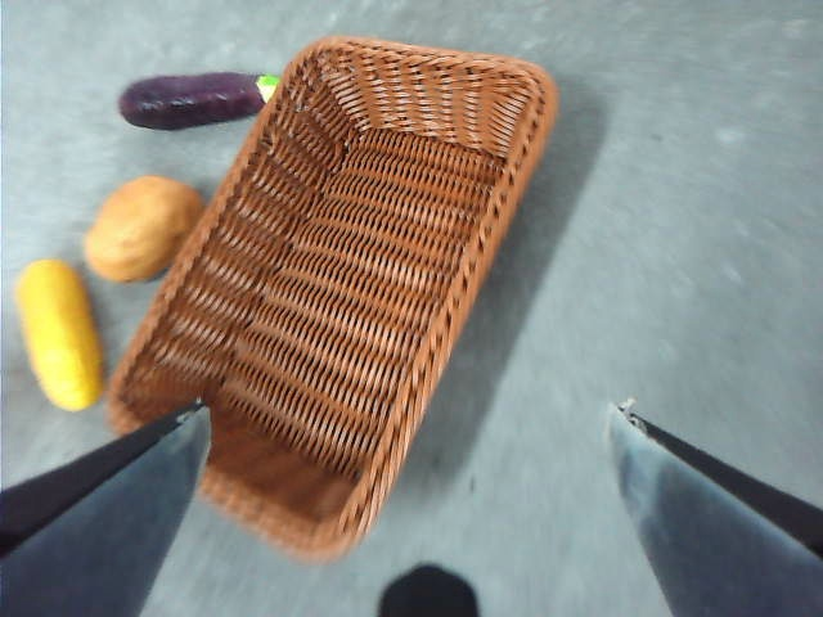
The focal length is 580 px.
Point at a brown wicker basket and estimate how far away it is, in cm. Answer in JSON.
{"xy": [310, 309], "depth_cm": 37.1}
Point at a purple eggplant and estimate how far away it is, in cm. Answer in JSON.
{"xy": [170, 102], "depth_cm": 44.7}
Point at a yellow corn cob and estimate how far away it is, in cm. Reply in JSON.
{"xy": [53, 301], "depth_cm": 42.0}
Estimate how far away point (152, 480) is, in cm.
10.1
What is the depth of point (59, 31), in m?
0.591
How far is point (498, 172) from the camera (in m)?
0.366
